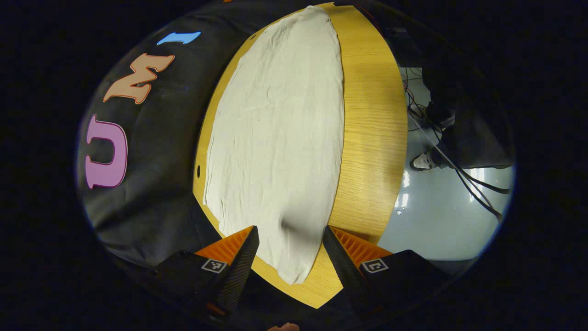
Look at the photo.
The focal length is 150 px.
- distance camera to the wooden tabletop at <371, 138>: 0.112 meters
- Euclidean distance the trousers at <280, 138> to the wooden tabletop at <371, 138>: 0.107 meters
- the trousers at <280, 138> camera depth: 0.177 meters
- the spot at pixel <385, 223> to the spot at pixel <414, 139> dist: 0.838 meters
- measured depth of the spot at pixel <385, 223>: 0.100 meters
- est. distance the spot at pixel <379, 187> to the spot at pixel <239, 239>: 0.131 meters
